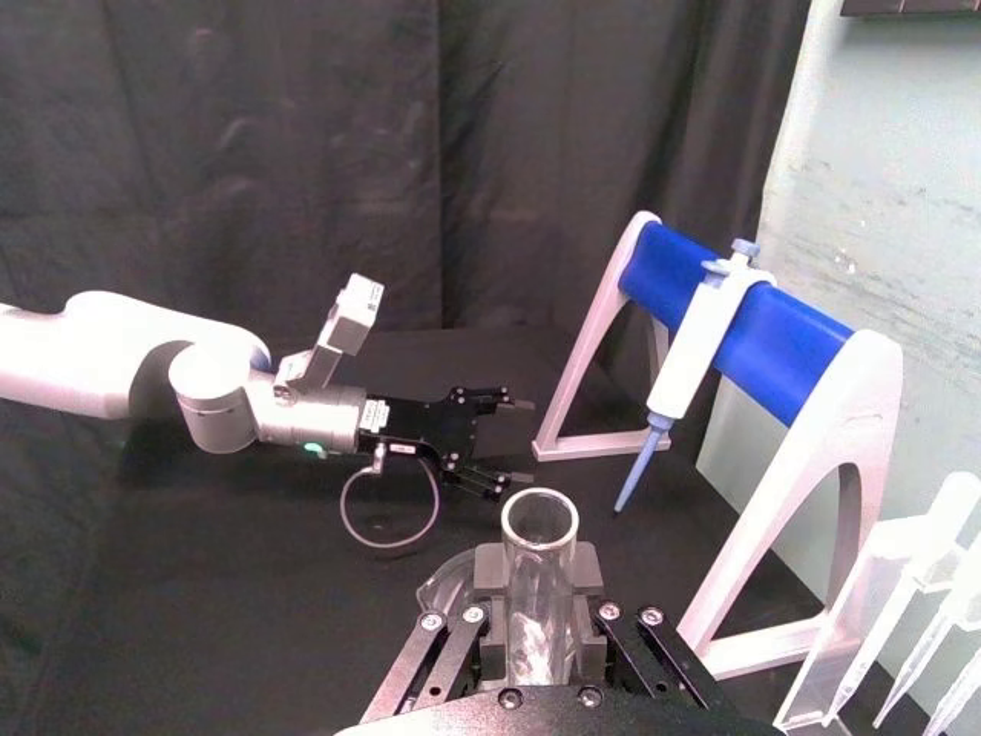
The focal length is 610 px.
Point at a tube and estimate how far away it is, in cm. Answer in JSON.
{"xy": [529, 601], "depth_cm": 14.1}
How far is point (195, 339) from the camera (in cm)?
50.3
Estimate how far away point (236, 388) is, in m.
0.472
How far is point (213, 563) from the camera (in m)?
0.509
